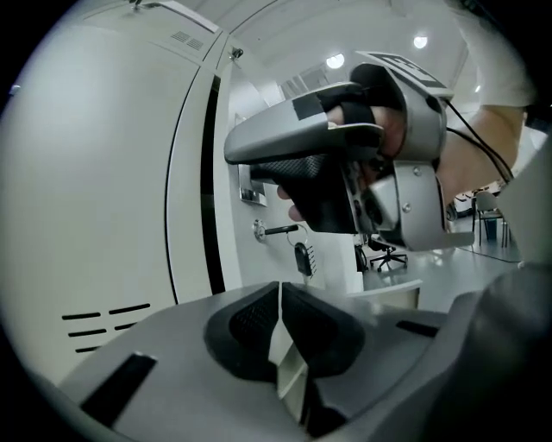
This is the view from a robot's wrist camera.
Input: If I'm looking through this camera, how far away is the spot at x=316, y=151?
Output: 72 mm
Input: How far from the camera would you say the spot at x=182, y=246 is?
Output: 100 mm
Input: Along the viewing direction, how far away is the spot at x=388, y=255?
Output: 1702 mm
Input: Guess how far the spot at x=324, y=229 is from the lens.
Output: 109 mm
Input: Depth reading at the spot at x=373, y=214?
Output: 66 mm
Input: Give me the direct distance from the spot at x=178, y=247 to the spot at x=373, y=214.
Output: 150 mm
